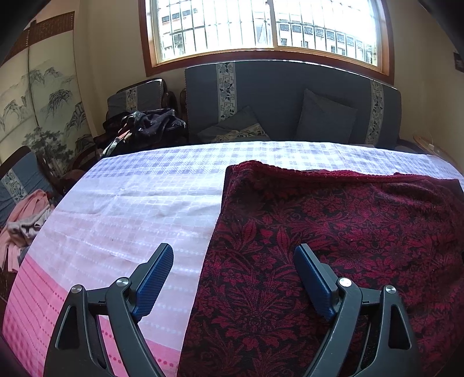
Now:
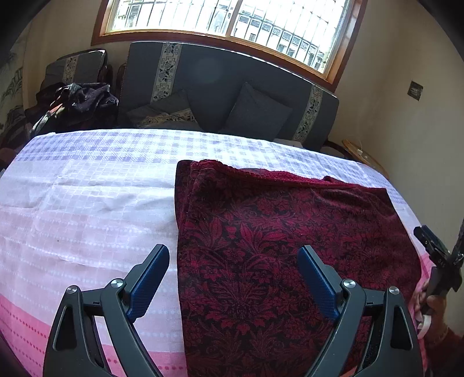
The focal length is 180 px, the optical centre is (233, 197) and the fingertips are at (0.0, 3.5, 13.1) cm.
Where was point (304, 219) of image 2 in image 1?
[359, 221]
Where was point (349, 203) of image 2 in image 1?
[418, 198]
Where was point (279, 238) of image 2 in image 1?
[320, 246]
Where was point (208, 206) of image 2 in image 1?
[243, 207]
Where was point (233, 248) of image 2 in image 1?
[264, 254]
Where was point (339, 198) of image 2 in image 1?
[405, 193]
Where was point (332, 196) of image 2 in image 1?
[397, 190]
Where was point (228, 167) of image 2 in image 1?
[269, 166]
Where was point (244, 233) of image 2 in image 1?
[280, 239]
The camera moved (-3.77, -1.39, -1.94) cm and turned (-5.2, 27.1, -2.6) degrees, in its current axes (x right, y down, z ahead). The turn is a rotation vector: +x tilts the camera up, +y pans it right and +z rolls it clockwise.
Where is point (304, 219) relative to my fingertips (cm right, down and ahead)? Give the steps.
Match in image 1: (359, 221)
Lens distortion: too large to triangulate
Estimated depth ≈ 18.0 cm
Right of the camera ≈ 7.6 cm
Down from the camera ≈ 2.4 cm
From the fingertips = (right, down, depth) - fingertips = (7.6, 2.4, 18.0) - (0.0, 3.5, 13.1) = (7.6, -1.1, 4.9) cm
If I closed now, would that point be between the fingertips? no
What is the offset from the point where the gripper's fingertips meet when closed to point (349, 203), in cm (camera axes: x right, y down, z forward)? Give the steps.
Match in image 1: (418, 198)
Lens distortion: too large to triangulate
Estimated depth ≈ 21.9 cm
Right of the camera ≈ 16.7 cm
Down from the camera ≈ 0.9 cm
From the fingertips = (right, down, depth) - fingertips = (16.7, 0.9, 21.9) - (0.0, 3.5, 13.1) = (16.7, -2.6, 8.8) cm
If I closed now, would that point be between the fingertips? no
